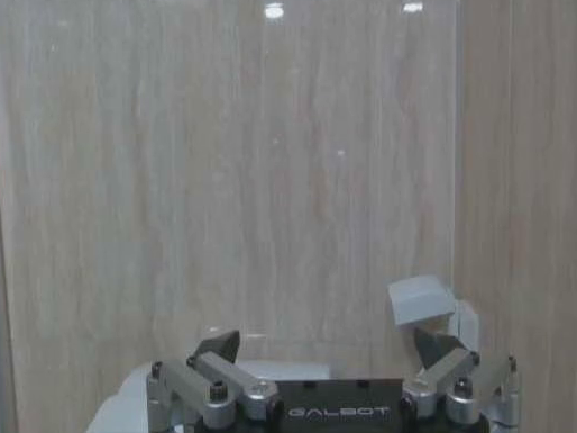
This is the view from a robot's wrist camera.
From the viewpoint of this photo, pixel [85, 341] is 88 centimeters away.
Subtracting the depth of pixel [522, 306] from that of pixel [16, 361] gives 46 centimeters.
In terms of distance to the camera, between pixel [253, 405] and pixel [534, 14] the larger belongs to pixel [534, 14].
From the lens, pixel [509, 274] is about 50 centimeters away.
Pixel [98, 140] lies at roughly 86 centimeters from the camera.
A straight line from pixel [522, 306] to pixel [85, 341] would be 90 centimeters long.
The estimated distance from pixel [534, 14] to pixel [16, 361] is 117 centimeters.
